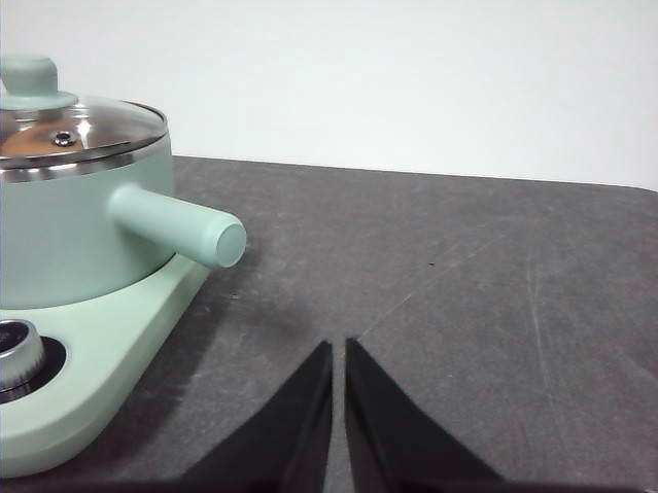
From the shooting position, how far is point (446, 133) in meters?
0.691

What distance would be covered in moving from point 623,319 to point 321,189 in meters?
0.385

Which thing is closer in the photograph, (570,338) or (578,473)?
(578,473)

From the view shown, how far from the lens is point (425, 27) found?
2.068 feet

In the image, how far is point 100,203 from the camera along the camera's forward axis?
273mm

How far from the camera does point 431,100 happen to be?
67.3 centimetres

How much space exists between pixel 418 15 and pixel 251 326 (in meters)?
0.490

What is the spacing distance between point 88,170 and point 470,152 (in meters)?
0.568

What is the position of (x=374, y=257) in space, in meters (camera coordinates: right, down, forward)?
(0.046, 0.012, 0.472)

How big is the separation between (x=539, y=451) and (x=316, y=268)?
0.245 metres

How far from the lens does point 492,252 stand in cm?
49.5

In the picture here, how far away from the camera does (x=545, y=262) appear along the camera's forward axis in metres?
0.479

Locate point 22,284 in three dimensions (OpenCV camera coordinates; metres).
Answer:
(-0.179, 0.022, 0.276)

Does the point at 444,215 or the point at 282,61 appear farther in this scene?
the point at 282,61

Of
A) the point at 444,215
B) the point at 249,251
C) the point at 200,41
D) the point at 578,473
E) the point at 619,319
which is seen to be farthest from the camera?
the point at 200,41

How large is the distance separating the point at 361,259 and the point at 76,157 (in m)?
0.277

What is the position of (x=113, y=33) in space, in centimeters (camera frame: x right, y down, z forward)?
(-31.0, -30.7, 67.5)

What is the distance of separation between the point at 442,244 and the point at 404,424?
44.1 centimetres

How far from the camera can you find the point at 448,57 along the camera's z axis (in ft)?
2.114

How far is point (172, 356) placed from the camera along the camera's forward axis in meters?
0.332

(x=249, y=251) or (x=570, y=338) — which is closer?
(x=570, y=338)

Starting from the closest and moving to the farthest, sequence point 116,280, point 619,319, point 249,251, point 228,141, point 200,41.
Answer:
point 116,280, point 619,319, point 249,251, point 200,41, point 228,141

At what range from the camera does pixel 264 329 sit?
362 millimetres
